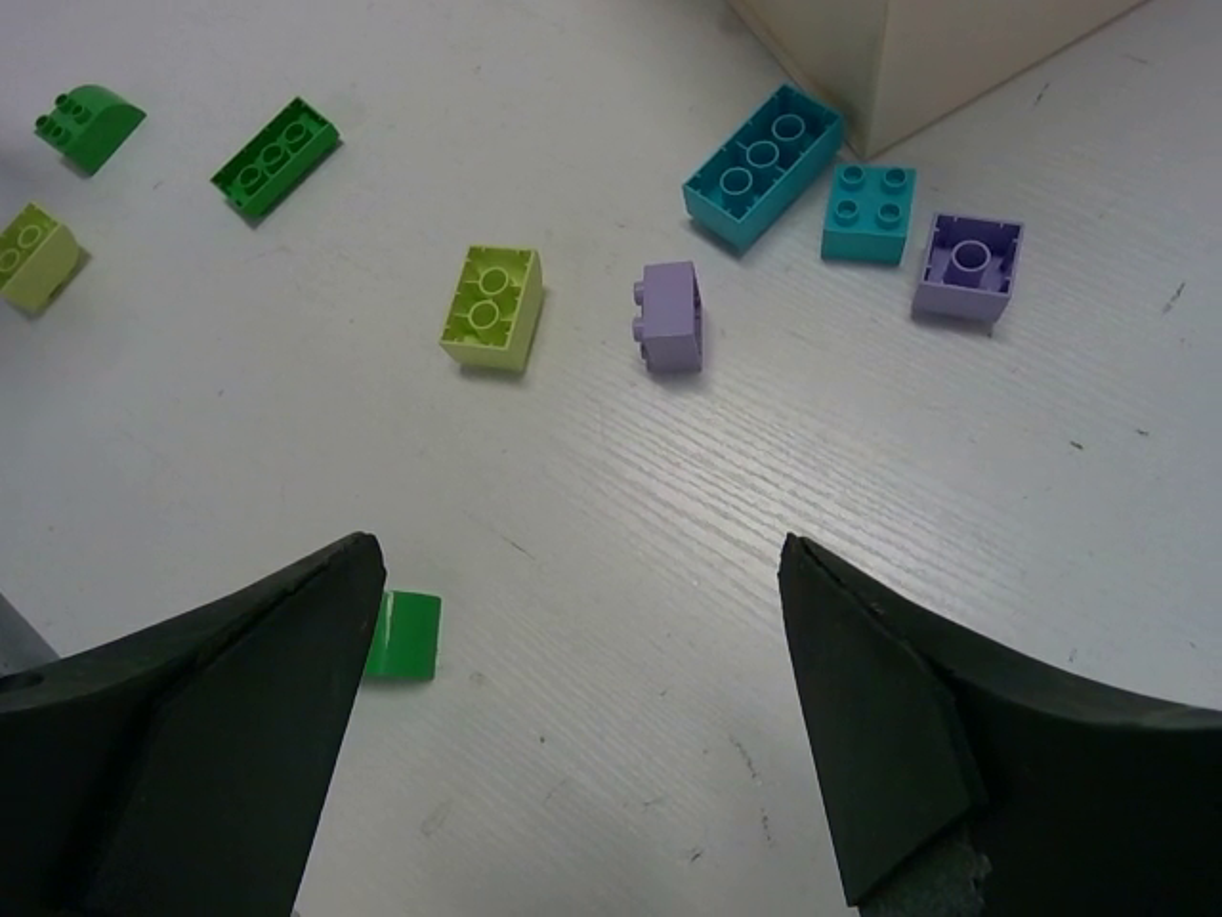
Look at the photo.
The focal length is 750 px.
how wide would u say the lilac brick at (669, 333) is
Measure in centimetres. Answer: 2.5
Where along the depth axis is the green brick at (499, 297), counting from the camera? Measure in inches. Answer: 12.3
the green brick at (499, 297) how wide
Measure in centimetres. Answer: 3.6
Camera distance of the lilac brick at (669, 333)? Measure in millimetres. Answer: 278
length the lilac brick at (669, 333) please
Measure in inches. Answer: 1.7
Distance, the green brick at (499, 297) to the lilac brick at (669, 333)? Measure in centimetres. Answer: 7.9
